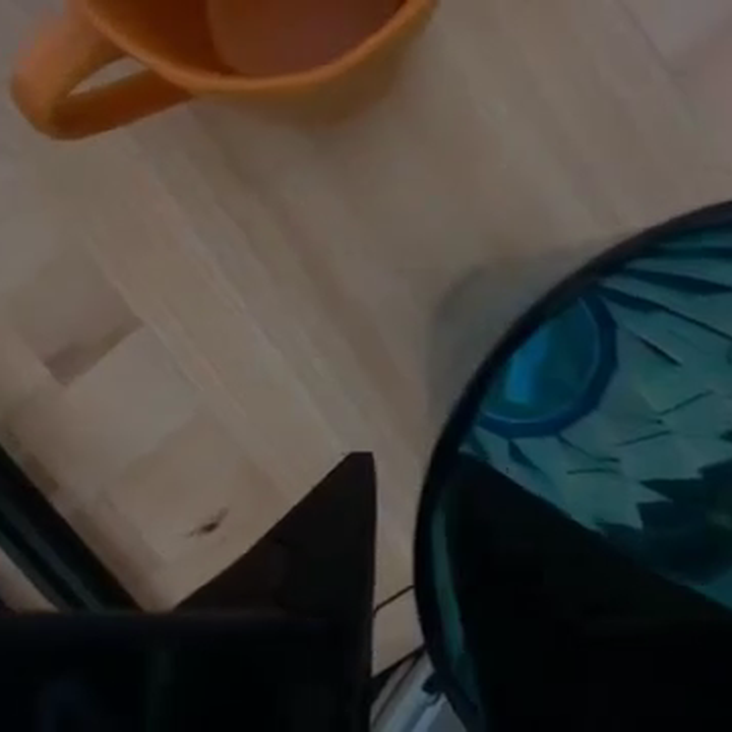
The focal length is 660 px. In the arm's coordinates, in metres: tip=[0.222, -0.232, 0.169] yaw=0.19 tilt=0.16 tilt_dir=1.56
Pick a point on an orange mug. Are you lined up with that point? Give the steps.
Orange mug: at (287, 57)
Going straight down, the gripper lands at: (366, 352)
Error right in the image ≈ -0.026 m
Error up in the image ≈ 0.100 m
Image right, in the arm's axes = (cos(yaw), sin(yaw)) = (cos(0.19), sin(0.19)) = (0.982, 0.189)
Image up, in the arm's axes = (-sin(yaw), cos(yaw)) = (-0.189, 0.982)
Move = error right · image right + error up · image up = -0.026 · (0.982, 0.189) + 0.100 · (-0.189, 0.982) = (-0.044, 0.093) m
Target = tip + move = (0.222, -0.232) + (-0.044, 0.093) = (0.178, -0.139) m
Distance to move = √((-0.044)² + 0.093²) = 0.103 m
Lined up (within 0.02 m)? 0.103 ≥ 0.02, so no
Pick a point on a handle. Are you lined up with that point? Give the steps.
Handle: at (74, 51)
Going straight down, the gripper lands at: (366, 352)
Error right in the image ≈ -0.068 m
Error up in the image ≈ 0.082 m
Image right, in the arm's axes = (cos(yaw), sin(yaw)) = (cos(0.19), sin(0.19)) = (0.982, 0.189)
Image up, in the arm's axes = (-sin(yaw), cos(yaw)) = (-0.189, 0.982)
Move = error right · image right + error up · image up = -0.068 · (0.982, 0.189) + 0.082 · (-0.189, 0.982) = (-0.082, 0.068) m
Target = tip + move = (0.222, -0.232) + (-0.082, 0.068) = (0.140, -0.164) m
Distance to move = √((-0.082)² + 0.068²) = 0.107 m
Lined up (within 0.02 m)? 0.107 ≥ 0.02, so no
